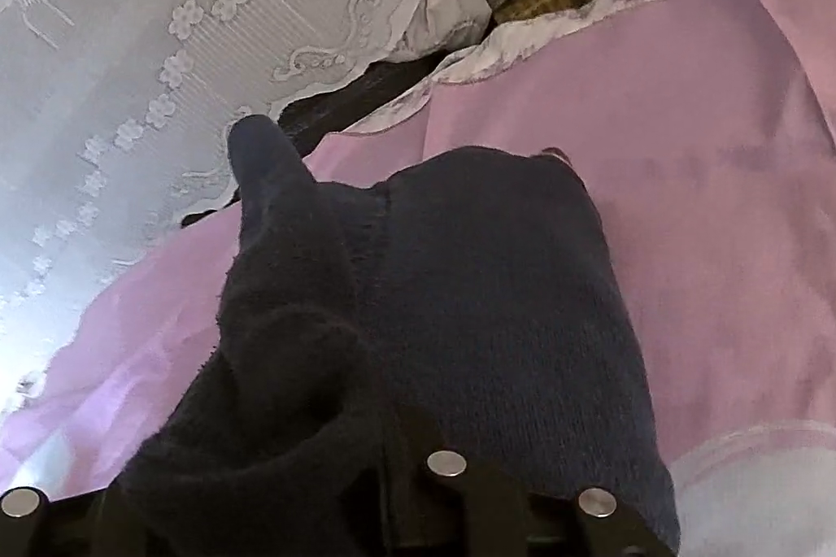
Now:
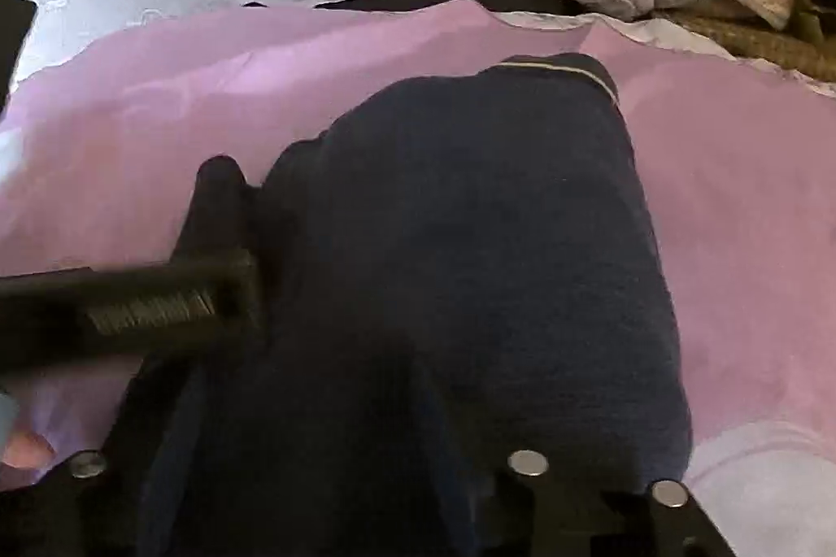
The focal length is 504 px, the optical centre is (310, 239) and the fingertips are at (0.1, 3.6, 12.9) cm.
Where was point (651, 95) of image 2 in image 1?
[516, 127]
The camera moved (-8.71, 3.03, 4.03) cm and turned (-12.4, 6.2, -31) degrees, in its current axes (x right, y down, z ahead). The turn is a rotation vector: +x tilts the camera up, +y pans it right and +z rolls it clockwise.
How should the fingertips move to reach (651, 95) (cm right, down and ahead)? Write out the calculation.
Match in image 1: (516, 127)
Lens distortion: too large to triangulate
Estimated depth ≈ 24.3 cm
Right of the camera ≈ 20.6 cm
Down from the camera ≈ -8.7 cm
Offset = (right, down, depth) - fingertips = (20.6, -8.7, 24.3) - (0.1, 3.6, 12.9) = (20.5, -12.3, 11.4) cm
Would closing now pinch that exact spot? no
